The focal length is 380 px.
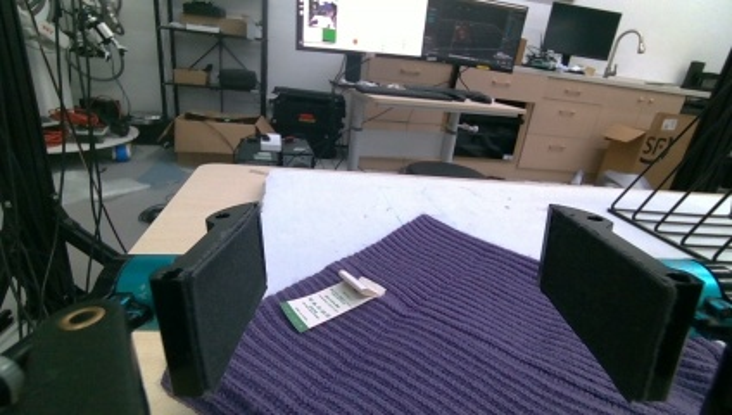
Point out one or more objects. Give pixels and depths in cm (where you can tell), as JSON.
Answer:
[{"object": "white tag", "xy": [334, 303], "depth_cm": 20.2}, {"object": "black wire rack", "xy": [682, 215]}, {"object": "purple knit hat", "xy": [466, 329], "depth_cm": 19.3}]

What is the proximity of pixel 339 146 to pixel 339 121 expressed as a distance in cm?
19.7

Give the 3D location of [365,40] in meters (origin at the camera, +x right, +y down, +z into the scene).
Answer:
(-0.006, -0.765, 1.722)

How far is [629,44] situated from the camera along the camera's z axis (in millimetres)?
3239

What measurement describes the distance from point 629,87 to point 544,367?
3.561 metres

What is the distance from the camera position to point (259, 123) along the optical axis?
8.406ft

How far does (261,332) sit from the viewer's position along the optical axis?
177 mm

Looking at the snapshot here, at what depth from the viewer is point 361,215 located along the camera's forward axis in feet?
1.205

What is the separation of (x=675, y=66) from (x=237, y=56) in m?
3.866

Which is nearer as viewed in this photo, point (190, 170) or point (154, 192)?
point (154, 192)

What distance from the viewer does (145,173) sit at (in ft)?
7.368

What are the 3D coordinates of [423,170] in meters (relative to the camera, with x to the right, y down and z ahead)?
(0.211, -0.134, 1.377)

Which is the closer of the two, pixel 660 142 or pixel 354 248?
pixel 354 248

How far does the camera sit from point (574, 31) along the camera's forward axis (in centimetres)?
308.3

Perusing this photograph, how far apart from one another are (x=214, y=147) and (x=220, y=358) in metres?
2.590

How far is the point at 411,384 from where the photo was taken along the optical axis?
0.159 m

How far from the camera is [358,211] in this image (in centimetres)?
37.5
